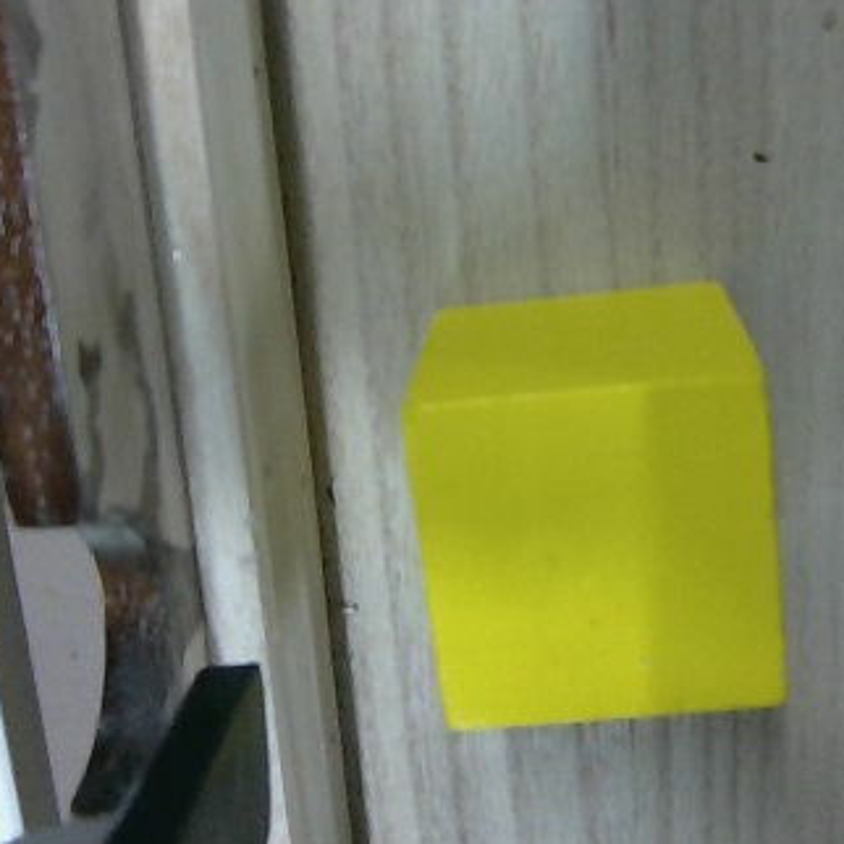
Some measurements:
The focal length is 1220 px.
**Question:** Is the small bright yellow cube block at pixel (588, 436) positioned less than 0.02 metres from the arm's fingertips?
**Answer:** No

